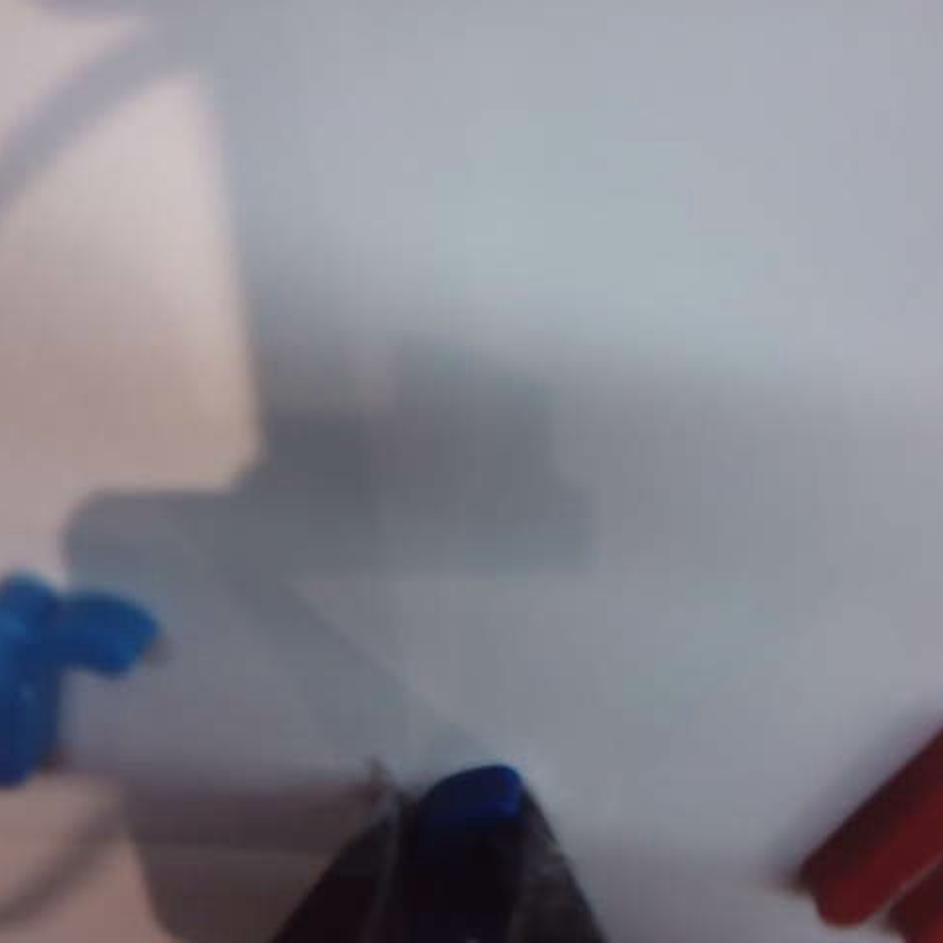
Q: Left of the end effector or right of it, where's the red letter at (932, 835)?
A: right
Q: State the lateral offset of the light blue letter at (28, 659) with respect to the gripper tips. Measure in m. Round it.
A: 0.04 left
